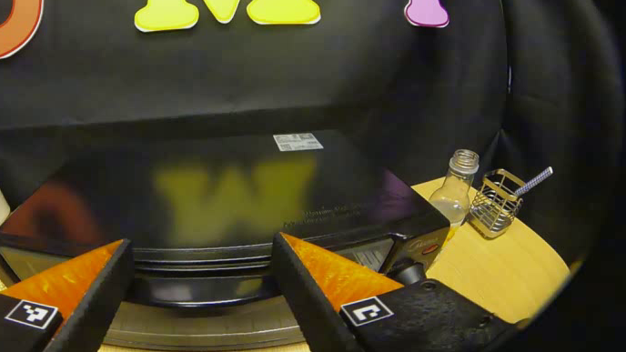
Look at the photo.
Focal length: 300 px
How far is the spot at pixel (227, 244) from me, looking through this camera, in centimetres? Roughly 15.3 centimetres.
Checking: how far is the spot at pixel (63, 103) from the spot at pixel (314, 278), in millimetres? About 479 millimetres.
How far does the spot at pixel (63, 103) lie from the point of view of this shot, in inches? The depth is 12.7 inches.
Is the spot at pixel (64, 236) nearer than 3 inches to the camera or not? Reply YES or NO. NO.
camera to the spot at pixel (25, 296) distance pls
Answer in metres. About 0.058 metres from the camera.
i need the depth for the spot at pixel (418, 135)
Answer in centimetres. It's about 66.6 centimetres away.
